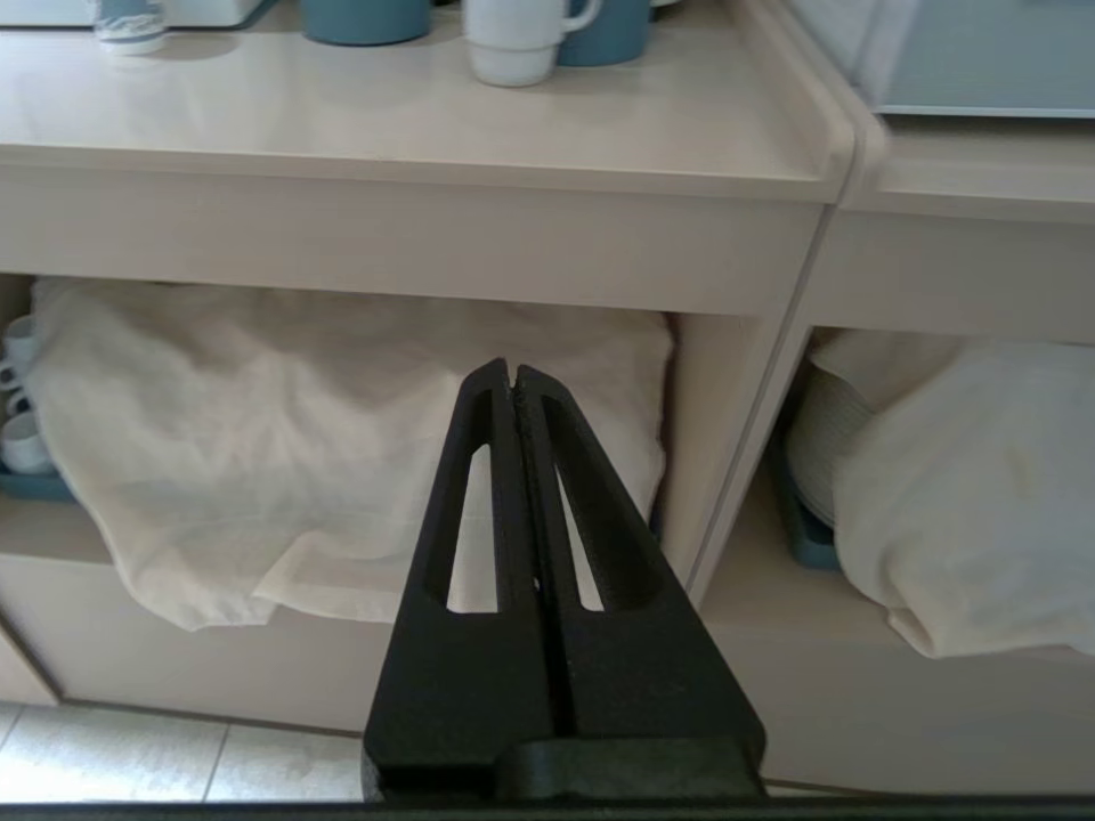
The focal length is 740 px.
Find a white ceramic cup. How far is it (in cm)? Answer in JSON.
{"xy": [23, 448], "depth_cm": 87.6}
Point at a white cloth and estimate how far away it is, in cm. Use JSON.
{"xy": [246, 403], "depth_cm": 78.6}
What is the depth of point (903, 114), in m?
0.502
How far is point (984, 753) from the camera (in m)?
0.887
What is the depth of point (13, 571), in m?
0.867
